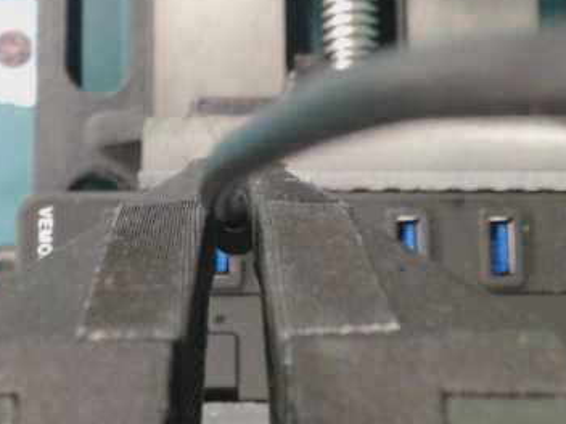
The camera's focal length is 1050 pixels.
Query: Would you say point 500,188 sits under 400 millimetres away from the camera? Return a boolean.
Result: True
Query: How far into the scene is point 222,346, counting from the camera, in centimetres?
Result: I'd estimate 22.3 centimetres.
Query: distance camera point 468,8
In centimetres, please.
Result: Maybe 26.5 centimetres.
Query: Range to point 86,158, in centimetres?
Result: It's 27.4 centimetres away.
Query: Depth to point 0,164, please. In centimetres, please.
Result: The depth is 28.2 centimetres.
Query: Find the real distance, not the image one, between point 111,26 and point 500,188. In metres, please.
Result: Close to 0.120 metres.
